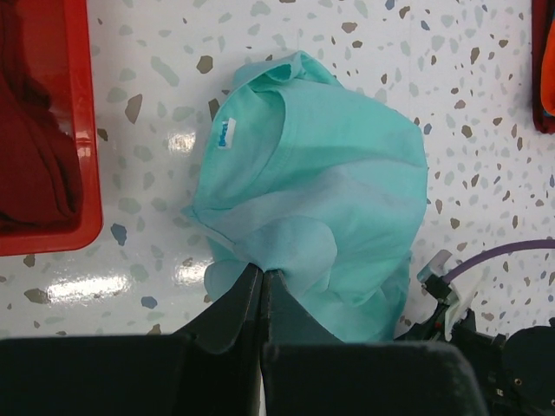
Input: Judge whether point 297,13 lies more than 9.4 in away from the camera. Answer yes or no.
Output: Yes.
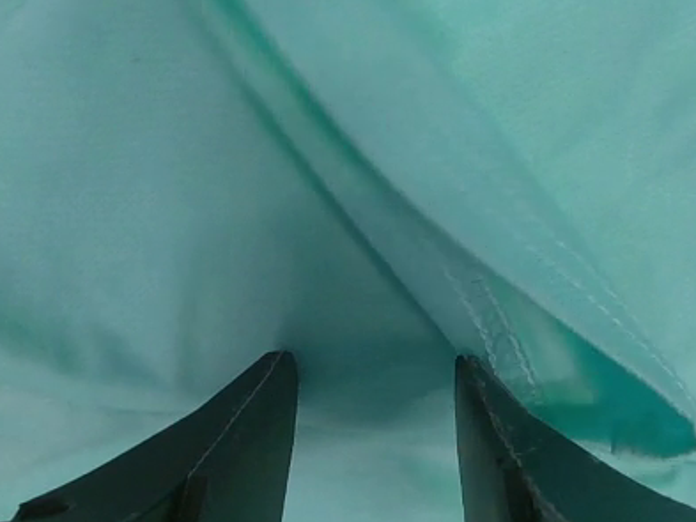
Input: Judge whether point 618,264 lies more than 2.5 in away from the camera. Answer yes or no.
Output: Yes.
